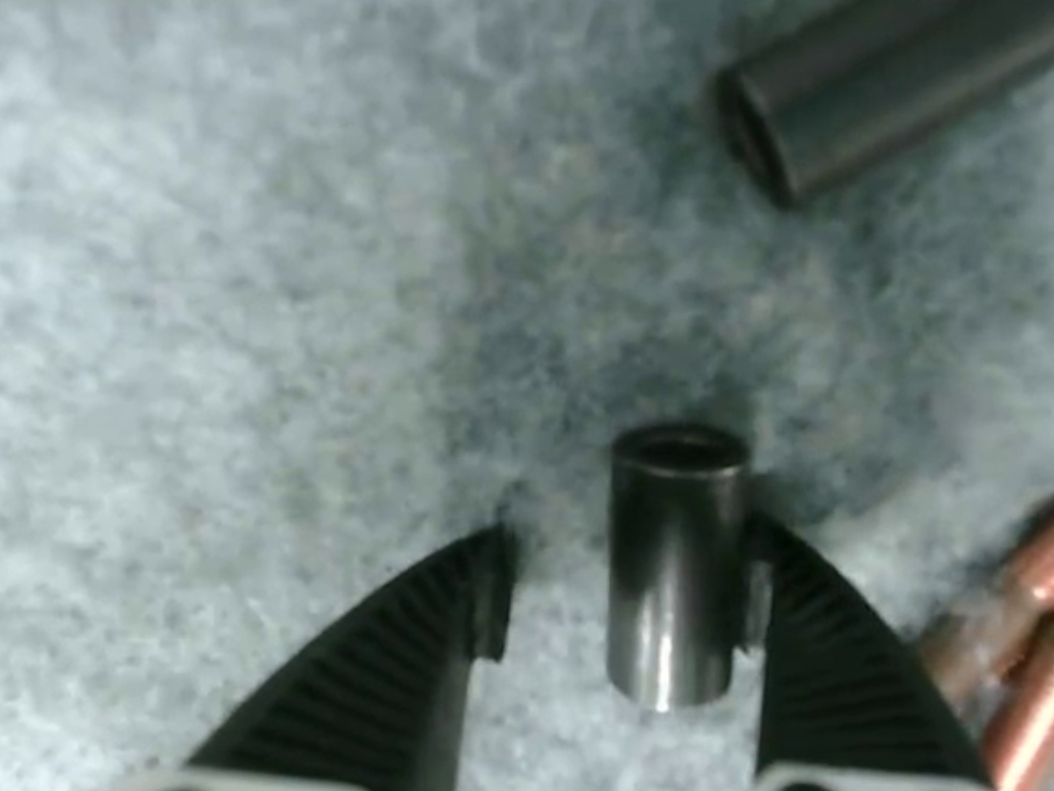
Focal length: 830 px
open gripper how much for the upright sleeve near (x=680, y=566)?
0.7in.
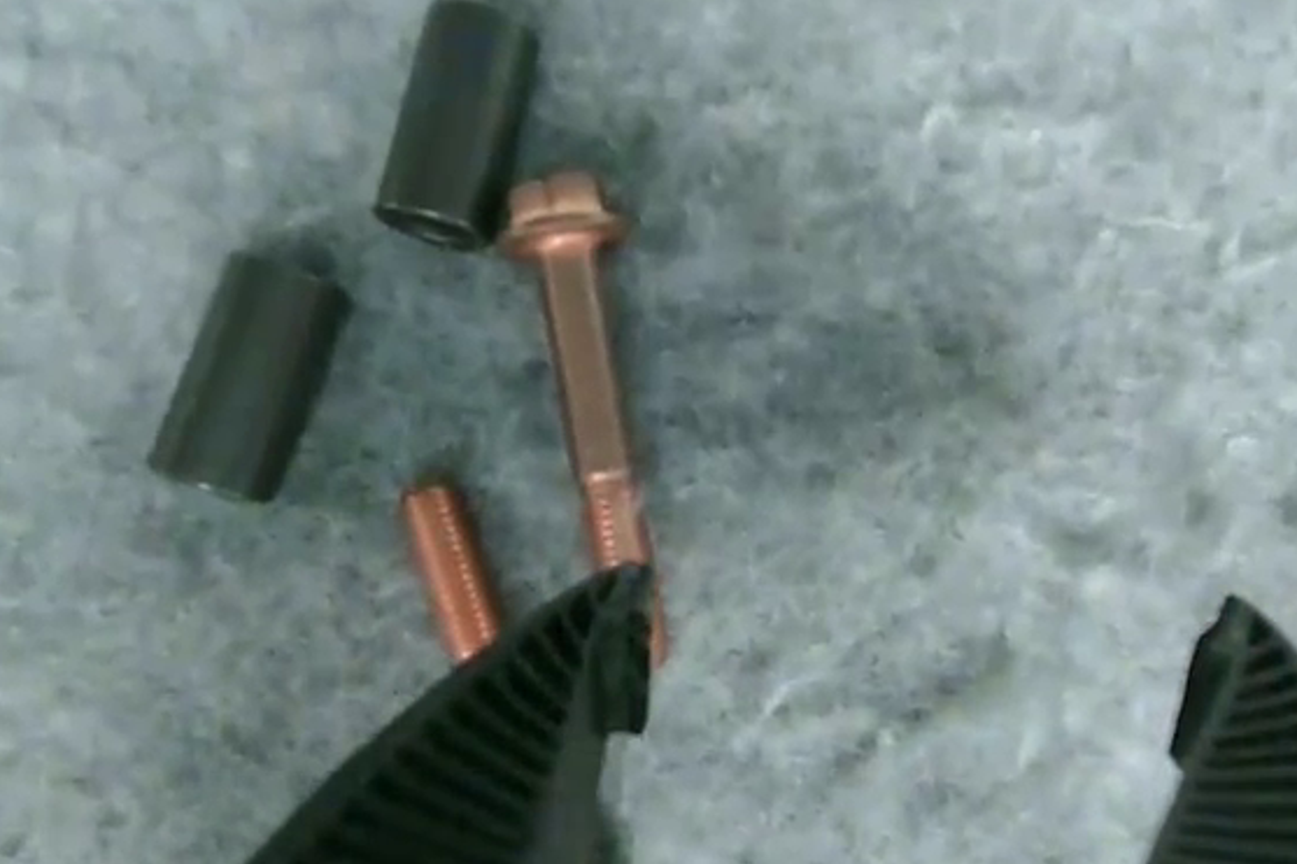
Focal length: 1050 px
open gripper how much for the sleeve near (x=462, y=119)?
0.7in.
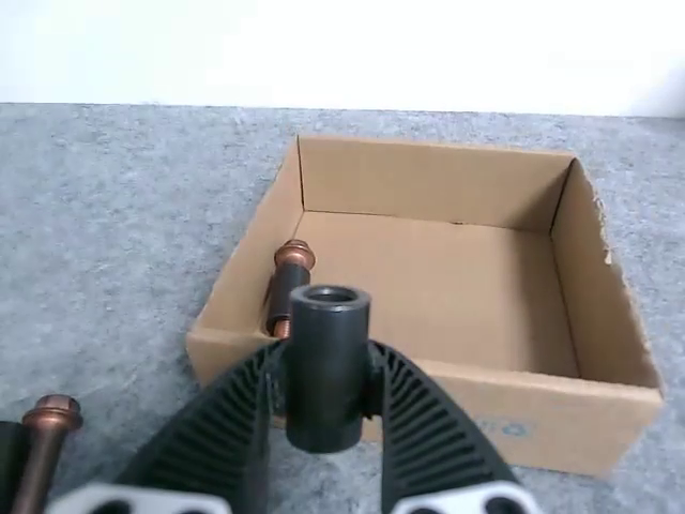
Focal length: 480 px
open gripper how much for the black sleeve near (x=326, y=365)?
0.8in.
